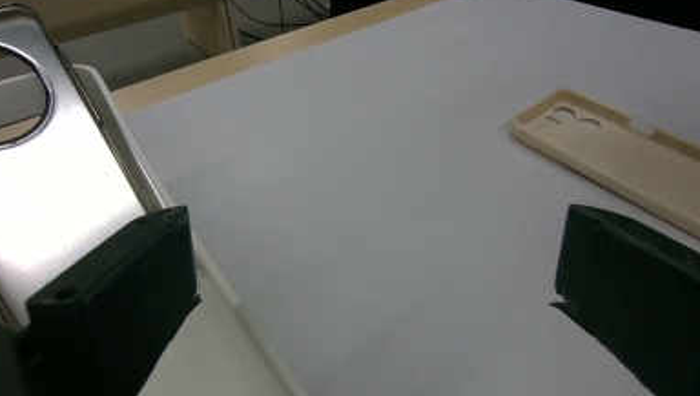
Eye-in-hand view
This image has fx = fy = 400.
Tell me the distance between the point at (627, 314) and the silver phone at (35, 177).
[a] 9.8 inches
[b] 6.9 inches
a
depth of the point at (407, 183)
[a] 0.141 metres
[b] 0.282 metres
b
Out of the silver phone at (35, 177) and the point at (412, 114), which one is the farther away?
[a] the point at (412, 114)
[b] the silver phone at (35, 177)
a
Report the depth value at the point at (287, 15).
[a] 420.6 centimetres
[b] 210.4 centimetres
b
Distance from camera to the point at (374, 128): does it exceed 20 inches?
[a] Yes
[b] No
b
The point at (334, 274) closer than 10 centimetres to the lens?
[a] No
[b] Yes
a
